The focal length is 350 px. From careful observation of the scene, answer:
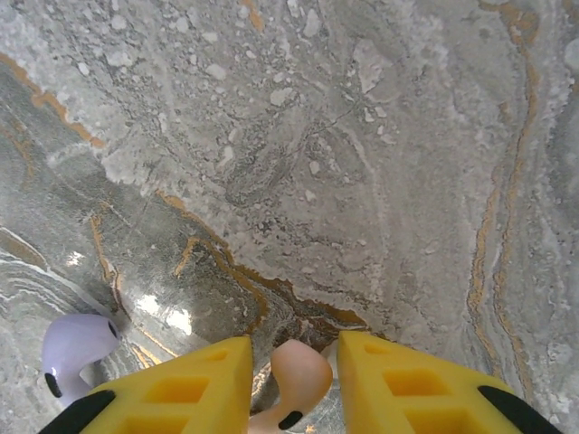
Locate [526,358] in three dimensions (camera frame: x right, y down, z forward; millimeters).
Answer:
(63, 38, 93)

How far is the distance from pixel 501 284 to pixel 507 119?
41 millimetres

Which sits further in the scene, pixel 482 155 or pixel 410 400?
pixel 482 155

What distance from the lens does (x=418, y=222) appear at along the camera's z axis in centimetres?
8.7

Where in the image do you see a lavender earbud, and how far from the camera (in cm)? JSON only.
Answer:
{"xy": [77, 347], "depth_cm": 8.5}

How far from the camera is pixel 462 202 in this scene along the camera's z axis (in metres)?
0.09

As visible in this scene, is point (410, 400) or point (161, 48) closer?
point (410, 400)

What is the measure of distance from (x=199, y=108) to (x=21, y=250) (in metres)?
0.06

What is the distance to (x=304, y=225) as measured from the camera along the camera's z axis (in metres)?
0.09

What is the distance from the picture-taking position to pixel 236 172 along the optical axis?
0.09 m

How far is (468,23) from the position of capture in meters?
0.08

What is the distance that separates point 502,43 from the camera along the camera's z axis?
0.257ft

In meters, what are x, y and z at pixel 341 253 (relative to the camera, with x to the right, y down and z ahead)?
(0.013, 0.009, 0.089)

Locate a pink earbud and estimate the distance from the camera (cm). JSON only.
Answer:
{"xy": [298, 372], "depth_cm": 8.2}

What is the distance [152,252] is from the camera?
91 mm

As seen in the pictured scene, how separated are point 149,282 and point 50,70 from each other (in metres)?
0.06

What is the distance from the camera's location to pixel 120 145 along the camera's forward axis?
0.280 ft

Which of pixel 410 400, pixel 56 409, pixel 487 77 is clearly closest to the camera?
pixel 410 400

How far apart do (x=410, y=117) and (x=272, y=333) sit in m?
0.06
